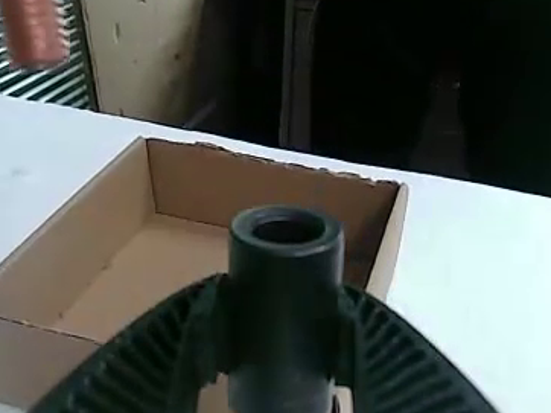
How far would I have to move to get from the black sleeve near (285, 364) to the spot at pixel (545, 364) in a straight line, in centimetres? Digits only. 22.7
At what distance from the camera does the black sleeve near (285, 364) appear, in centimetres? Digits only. 12.8
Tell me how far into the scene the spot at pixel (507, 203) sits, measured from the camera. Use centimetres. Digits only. 43.6
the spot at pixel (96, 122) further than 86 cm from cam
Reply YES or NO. NO
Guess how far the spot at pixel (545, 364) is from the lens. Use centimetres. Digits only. 31.4
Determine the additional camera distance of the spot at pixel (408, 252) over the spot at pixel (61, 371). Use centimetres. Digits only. 10.8
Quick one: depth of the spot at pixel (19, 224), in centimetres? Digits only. 40.4
